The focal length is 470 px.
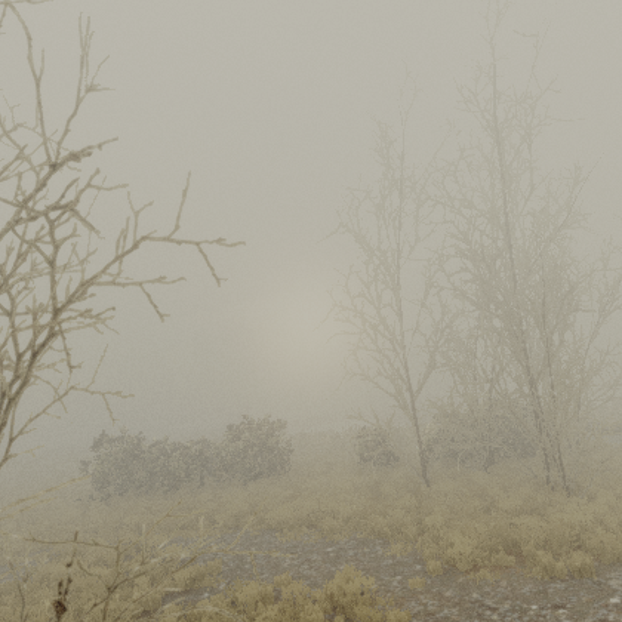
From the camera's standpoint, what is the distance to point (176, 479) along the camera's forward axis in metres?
23.0

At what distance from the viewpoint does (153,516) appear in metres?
18.5

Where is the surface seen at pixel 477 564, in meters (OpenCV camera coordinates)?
(3.87, 5.93, 10.51)

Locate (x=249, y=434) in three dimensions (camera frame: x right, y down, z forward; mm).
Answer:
(-3139, 6568, 24470)

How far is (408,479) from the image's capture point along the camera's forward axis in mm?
19579

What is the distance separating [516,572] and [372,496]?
6.95 m

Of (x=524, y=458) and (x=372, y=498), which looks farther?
(x=524, y=458)

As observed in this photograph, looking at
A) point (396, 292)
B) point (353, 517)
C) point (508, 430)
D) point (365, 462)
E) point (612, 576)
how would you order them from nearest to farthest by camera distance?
point (612, 576) → point (353, 517) → point (396, 292) → point (508, 430) → point (365, 462)

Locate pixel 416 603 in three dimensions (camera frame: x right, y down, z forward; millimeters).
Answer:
(2107, 5827, 8990)

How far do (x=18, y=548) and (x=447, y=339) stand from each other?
1770cm

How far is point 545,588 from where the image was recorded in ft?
29.2

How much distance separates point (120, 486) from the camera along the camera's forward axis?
24.2 metres

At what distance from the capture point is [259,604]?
29.8 ft

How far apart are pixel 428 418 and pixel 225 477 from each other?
25230 millimetres

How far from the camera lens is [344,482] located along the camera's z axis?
19.1 m

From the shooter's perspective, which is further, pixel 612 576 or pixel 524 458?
pixel 524 458

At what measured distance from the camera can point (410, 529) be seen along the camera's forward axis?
1281 cm

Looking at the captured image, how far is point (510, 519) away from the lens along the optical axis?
40.5 feet

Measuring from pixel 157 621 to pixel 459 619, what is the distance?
614 cm

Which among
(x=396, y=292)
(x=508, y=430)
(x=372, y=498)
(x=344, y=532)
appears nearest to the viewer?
(x=344, y=532)

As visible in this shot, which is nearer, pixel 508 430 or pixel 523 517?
pixel 523 517

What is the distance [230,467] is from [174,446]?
3131 mm

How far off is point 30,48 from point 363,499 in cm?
1558
